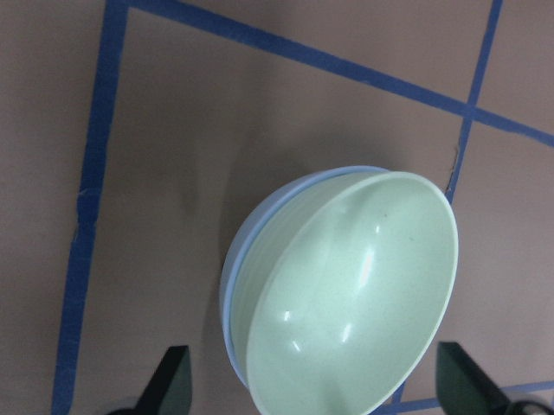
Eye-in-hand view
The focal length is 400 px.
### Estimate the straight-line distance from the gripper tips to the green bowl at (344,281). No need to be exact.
0.11 m

